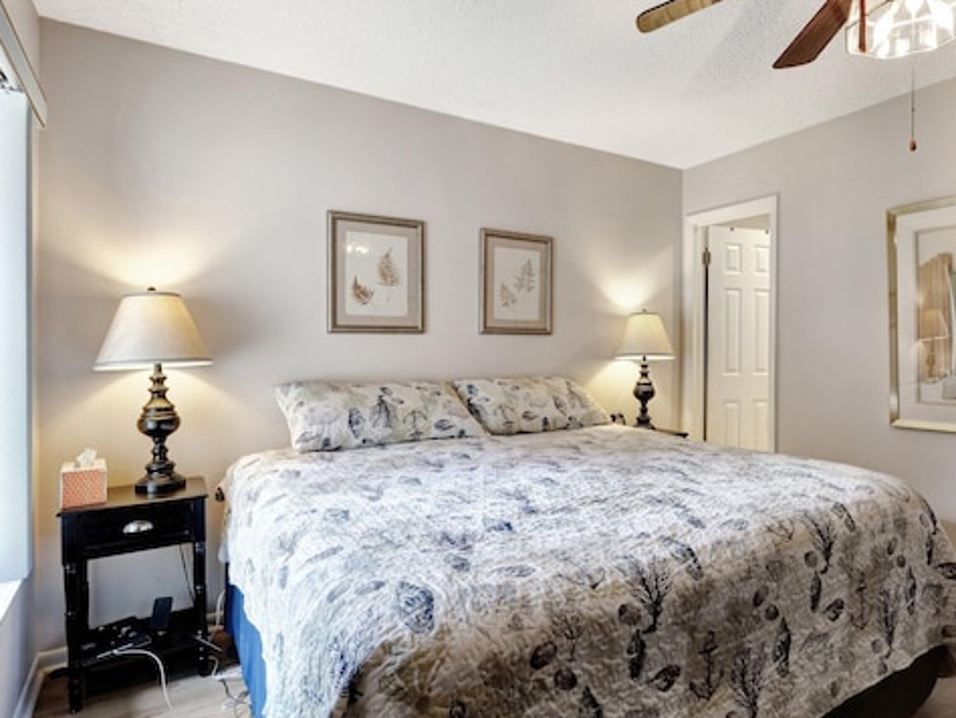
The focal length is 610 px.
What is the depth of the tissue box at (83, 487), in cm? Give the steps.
Opposite edges: (75, 462), (75, 508)
Real span ≈ 15.5 cm
Span in the image = 508 - 462 = 46 px
Distance from the camera = focal length * real span / span in the image = 610 * 15.5 / 46 = 205.5 cm
